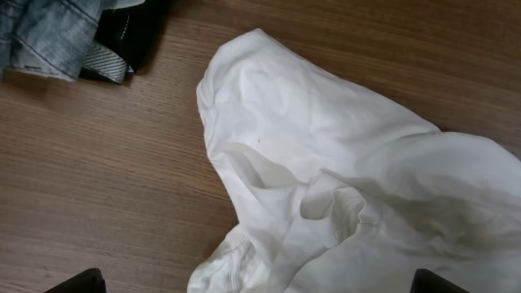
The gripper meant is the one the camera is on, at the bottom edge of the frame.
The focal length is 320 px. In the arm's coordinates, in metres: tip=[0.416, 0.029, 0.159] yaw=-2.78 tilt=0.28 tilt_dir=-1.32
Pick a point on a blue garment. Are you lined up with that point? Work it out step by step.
Blue garment: pixel (32, 38)
Spot straight below the gripper: (253, 183)
Offset right in the picture: about -0.139 m
Offset up in the picture: about 0.097 m
Picture right, in the arm's axes = (cos(yaw), sin(yaw)) = (cos(-2.78), sin(-2.78)) = (-0.935, -0.354)
Picture up, in the arm's axes = (-sin(yaw), cos(yaw)) = (0.354, -0.935)
Move = offset right * picture right + offset up * picture up = -0.139 * (-0.935, -0.354) + 0.097 * (0.354, -0.935) = (0.164, -0.041) m
New position = tip + move = (0.416, 0.029) + (0.164, -0.041) = (0.580, -0.012) m
Distance to move = sqrt(0.164^2 + (-0.041)^2) = 0.169 m
Lined up (within 0.02 m)? 0.169 >= 0.02, so no
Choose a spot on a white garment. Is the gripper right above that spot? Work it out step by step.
White garment: pixel (374, 197)
Spot straight below the gripper: (253, 183)
Offset right in the picture: about 0.094 m
Offset up in the picture: about -0.011 m
Picture right, in the arm's axes = (cos(yaw), sin(yaw)) = (cos(-2.78), sin(-2.78)) = (-0.935, -0.354)
Picture up, in the arm's axes = (-sin(yaw), cos(yaw)) = (0.354, -0.935)
Move = offset right * picture right + offset up * picture up = 0.094 * (-0.935, -0.354) + (-0.011) * (0.354, -0.935) = (-0.092, -0.023) m
New position = tip + move = (0.416, 0.029) + (-0.092, -0.023) = (0.324, 0.006) m
Distance to move = sqrt((-0.092)^2 + (-0.023)^2) = 0.095 m
Lined up (within 0.02 m)? 0.095 >= 0.02, so no
